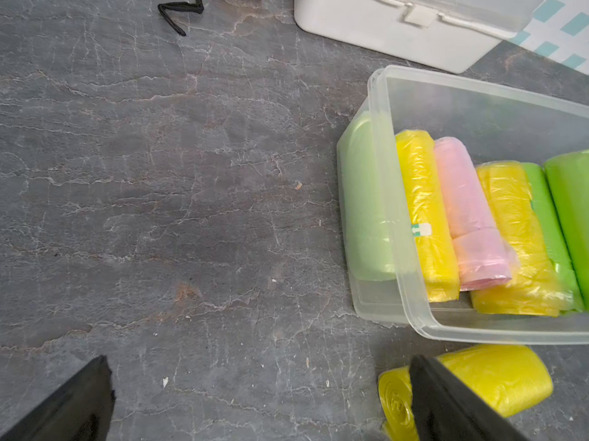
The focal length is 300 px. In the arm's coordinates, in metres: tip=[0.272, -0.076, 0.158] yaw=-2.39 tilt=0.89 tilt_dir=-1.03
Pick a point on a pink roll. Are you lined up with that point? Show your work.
Pink roll: pixel (484, 254)
Going straight down, the gripper lands at: (208, 355)
Error right in the picture ≈ 0.218 m
Error up in the picture ≈ 0.071 m
Picture right, in the arm's axes = (cos(yaw), sin(yaw)) = (cos(-2.39), sin(-2.39)) = (-0.731, -0.683)
Picture up, in the arm's axes = (-sin(yaw), cos(yaw)) = (0.683, -0.731)
Move = error right · picture right + error up · picture up = 0.218 · (-0.731, -0.683) + 0.071 · (0.683, -0.731) = (-0.111, -0.201) m
Goal = tip + move = (0.272, -0.076) + (-0.111, -0.201) = (0.161, -0.277) m
Distance to move = √((-0.111)² + (-0.201)²) = 0.230 m
Lined up (within 0.02 m)? 0.230 ≥ 0.02, so no
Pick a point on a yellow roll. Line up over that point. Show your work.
Yellow roll: pixel (414, 143)
Going straight down, the gripper lands at: (208, 355)
Error right in the picture ≈ 0.177 m
Error up in the picture ≈ 0.170 m
Picture right, in the arm's axes = (cos(yaw), sin(yaw)) = (cos(-2.39), sin(-2.39)) = (-0.731, -0.683)
Picture up, in the arm's axes = (-sin(yaw), cos(yaw)) = (0.683, -0.731)
Move = error right · picture right + error up · picture up = 0.177 · (-0.731, -0.683) + 0.170 · (0.683, -0.731) = (-0.013, -0.245) m
Goal = tip + move = (0.272, -0.076) + (-0.013, -0.245) = (0.259, -0.321) m
Distance to move = √((-0.013)² + (-0.245)²) = 0.245 m
Lined up before the move (within 0.02 m)? 0.245 ≥ 0.02, so no
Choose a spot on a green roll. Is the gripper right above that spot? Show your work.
Green roll: pixel (541, 199)
Going straight down, the gripper lands at: (208, 355)
Error right in the picture ≈ 0.312 m
Error up in the picture ≈ 0.129 m
Picture right, in the arm's axes = (cos(yaw), sin(yaw)) = (cos(-2.39), sin(-2.39)) = (-0.731, -0.683)
Picture up, in the arm's axes = (-sin(yaw), cos(yaw)) = (0.683, -0.731)
Move = error right · picture right + error up · picture up = 0.312 · (-0.731, -0.683) + 0.129 · (0.683, -0.731) = (-0.140, -0.307) m
Goal = tip + move = (0.272, -0.076) + (-0.140, -0.307) = (0.132, -0.383) m
Distance to move = √((-0.140)² + (-0.307)²) = 0.337 m
Lined up (within 0.02 m)? 0.337 ≥ 0.02, so no
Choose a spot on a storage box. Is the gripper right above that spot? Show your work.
Storage box: pixel (508, 124)
Going straight down, the gripper lands at: (208, 355)
Error right in the picture ≈ 0.286 m
Error up in the picture ≈ 0.201 m
Picture right, in the arm's axes = (cos(yaw), sin(yaw)) = (cos(-2.39), sin(-2.39)) = (-0.731, -0.683)
Picture up, in the arm's axes = (-sin(yaw), cos(yaw)) = (0.683, -0.731)
Move = error right · picture right + error up · picture up = 0.286 · (-0.731, -0.683) + 0.201 · (0.683, -0.731) = (-0.072, -0.342) m
Goal = tip + move = (0.272, -0.076) + (-0.072, -0.342) = (0.200, -0.418) m
Distance to move = √((-0.072)² + (-0.342)²) = 0.349 m
Lined up (within 0.02 m)? 0.349 ≥ 0.02, so no
